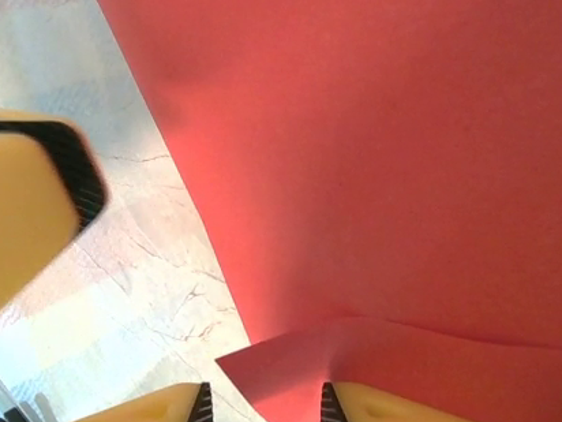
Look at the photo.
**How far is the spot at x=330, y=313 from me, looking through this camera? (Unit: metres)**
I'd estimate 0.086 metres.

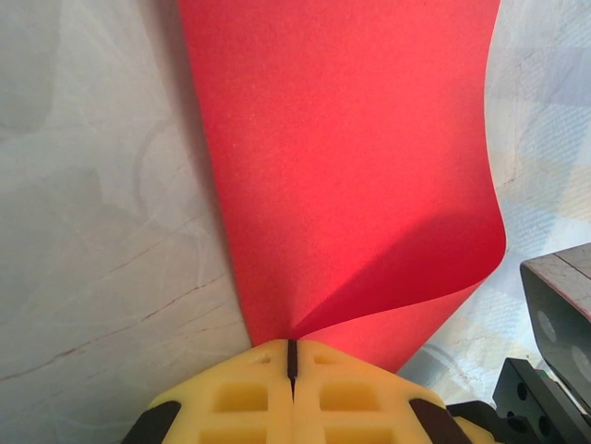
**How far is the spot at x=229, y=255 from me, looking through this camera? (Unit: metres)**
I'd estimate 0.072 metres.

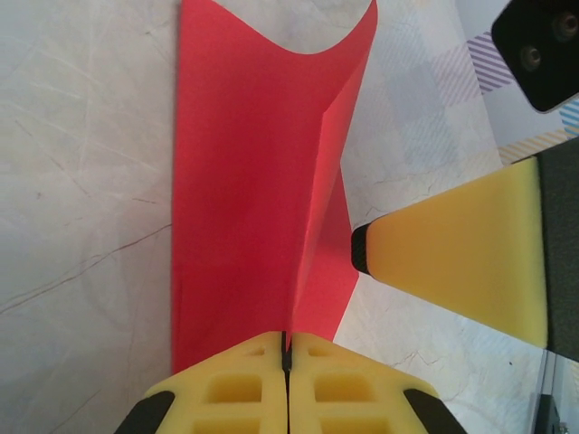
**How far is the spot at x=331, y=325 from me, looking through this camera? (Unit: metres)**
I'd estimate 0.147 metres.

